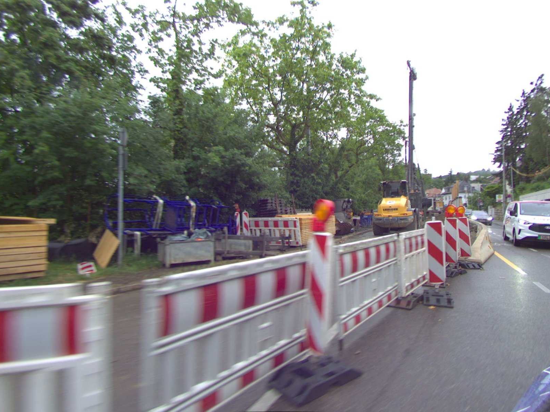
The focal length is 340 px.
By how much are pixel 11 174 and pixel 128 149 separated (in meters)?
2.75

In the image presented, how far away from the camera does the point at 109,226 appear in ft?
28.3

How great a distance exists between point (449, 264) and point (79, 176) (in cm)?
944

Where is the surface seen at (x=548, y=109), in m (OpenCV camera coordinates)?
(32.32, -10.99, 39.71)

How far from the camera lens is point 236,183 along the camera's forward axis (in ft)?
37.2

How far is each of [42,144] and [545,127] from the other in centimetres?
4990

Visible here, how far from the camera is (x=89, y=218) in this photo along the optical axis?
9217 mm

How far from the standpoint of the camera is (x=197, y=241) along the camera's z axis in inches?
335

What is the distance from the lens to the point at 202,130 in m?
11.6

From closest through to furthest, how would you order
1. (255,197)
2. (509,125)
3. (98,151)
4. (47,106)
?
(47,106), (98,151), (255,197), (509,125)

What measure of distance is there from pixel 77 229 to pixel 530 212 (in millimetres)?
16729

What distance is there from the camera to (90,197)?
8.96m

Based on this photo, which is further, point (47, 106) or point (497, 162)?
point (497, 162)

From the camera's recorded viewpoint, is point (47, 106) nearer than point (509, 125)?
Yes

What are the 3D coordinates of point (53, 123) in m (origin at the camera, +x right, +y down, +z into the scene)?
(-5.00, -1.79, 7.75)

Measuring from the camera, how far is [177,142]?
1259cm

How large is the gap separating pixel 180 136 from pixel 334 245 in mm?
7320

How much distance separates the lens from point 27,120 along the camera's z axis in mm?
7558

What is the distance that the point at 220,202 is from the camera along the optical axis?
1111 centimetres

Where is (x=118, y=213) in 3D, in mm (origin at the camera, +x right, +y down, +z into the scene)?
(-4335, 198, 9513)

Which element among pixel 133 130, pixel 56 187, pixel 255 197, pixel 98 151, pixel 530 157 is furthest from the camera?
pixel 530 157

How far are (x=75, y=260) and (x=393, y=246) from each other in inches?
297

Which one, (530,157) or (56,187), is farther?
(530,157)
